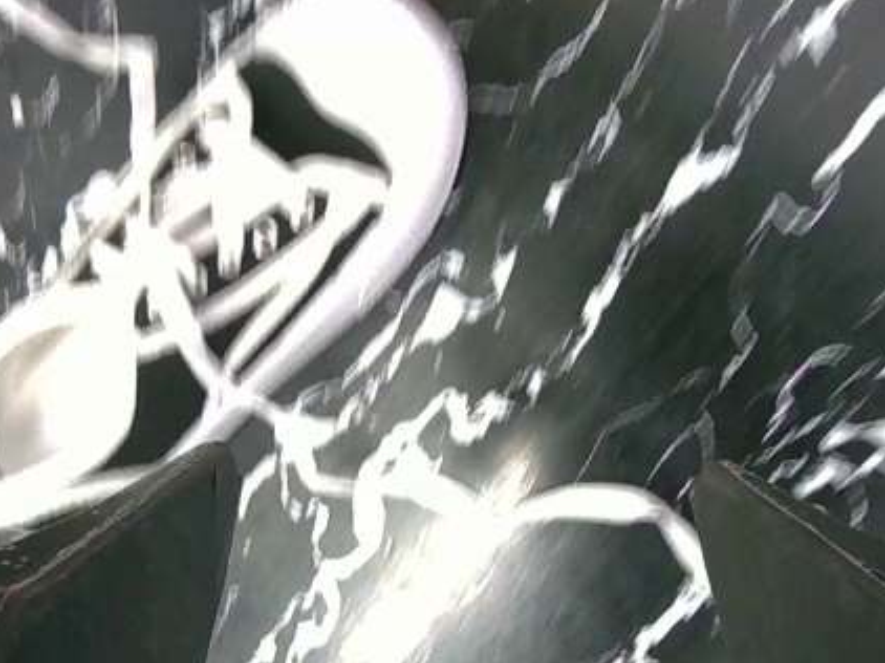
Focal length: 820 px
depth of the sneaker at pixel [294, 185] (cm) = 28.6
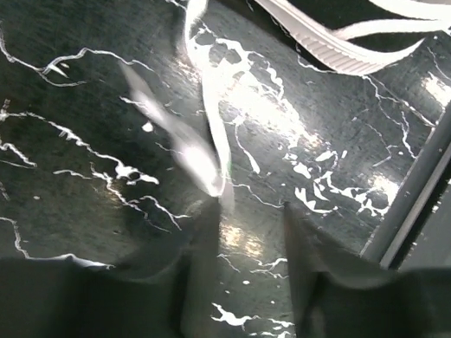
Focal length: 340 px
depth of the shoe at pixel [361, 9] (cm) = 16.1
